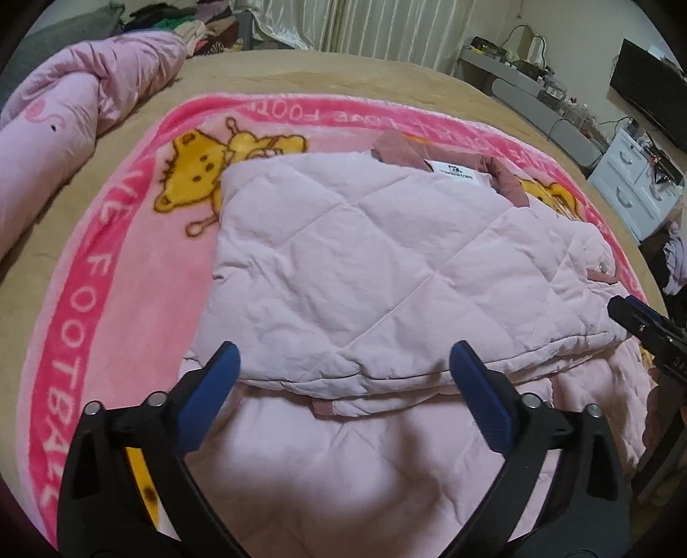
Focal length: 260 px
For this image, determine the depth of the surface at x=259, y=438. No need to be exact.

The distance between the lens and the surface at x=259, y=438 is 0.12 metres.

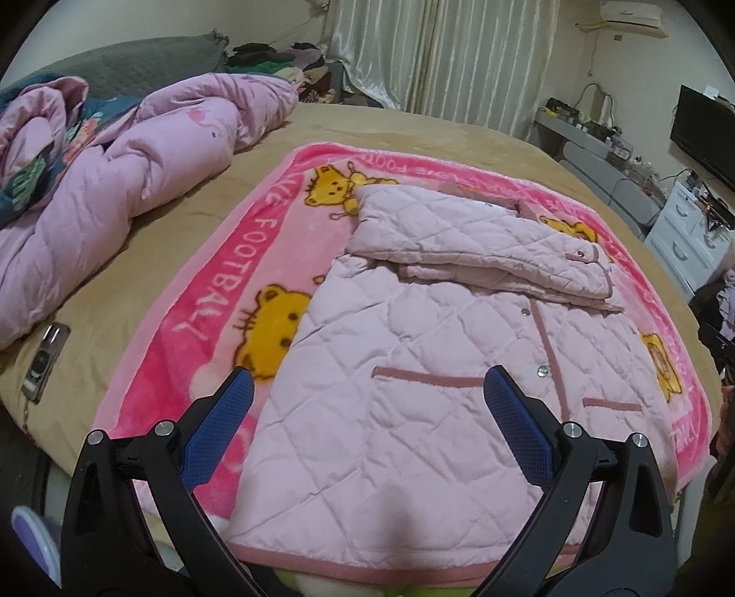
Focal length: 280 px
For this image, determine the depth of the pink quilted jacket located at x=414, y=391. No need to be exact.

The distance between the lens and the pink quilted jacket located at x=414, y=391 is 0.24 metres.

